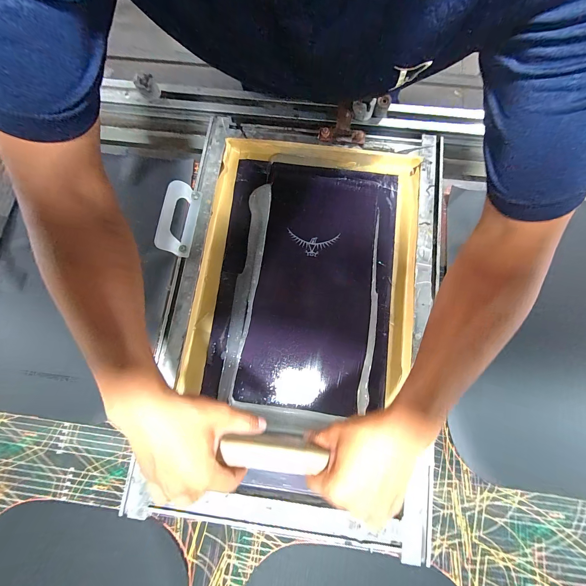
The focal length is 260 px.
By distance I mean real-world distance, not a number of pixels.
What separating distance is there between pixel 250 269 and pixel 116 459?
35.9 cm

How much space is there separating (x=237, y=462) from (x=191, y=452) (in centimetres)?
6.2

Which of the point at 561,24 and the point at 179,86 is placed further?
the point at 179,86

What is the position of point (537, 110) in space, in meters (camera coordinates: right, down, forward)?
(0.169, -0.126, 0.180)

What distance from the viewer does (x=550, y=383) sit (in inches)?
17.89

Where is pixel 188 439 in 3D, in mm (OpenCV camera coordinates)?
(-96, 134, 238)

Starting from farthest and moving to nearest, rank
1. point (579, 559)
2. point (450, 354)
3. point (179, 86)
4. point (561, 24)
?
point (179, 86) → point (579, 559) → point (450, 354) → point (561, 24)

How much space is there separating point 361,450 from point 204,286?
33.4cm

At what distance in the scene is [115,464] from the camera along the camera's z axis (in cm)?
39.8

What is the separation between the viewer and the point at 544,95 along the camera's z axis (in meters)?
0.174

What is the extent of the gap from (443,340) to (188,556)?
45.6 centimetres

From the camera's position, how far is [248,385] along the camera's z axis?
0.413 m

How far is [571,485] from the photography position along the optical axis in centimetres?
38.0

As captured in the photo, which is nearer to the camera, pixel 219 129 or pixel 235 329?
pixel 235 329

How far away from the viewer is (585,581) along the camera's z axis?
1.170 ft

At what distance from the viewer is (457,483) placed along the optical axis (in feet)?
1.254

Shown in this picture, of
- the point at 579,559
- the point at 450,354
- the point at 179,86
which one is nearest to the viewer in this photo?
the point at 450,354

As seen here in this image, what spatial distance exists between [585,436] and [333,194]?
55.4 centimetres

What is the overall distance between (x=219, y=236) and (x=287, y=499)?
422 millimetres

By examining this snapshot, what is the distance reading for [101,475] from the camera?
395 mm

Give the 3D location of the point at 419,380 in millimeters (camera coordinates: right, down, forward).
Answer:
(120, 84, 248)

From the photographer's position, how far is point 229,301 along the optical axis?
441mm

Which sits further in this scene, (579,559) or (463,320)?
(579,559)
